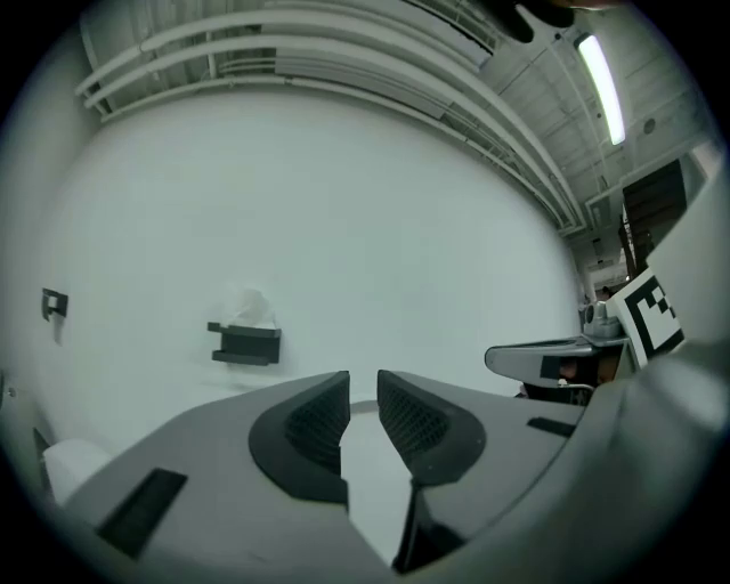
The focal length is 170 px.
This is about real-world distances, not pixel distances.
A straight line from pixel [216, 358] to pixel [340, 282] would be 0.404 m long.
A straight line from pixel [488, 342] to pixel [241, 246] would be 1.075 m long.
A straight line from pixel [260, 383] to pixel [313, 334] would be 0.210 m long.
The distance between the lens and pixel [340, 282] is 0.542 m.
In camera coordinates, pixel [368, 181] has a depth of 0.674 m.
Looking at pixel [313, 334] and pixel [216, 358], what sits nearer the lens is pixel [216, 358].
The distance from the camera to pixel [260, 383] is 0.407 m.
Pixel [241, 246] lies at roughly 0.466 m from the camera.
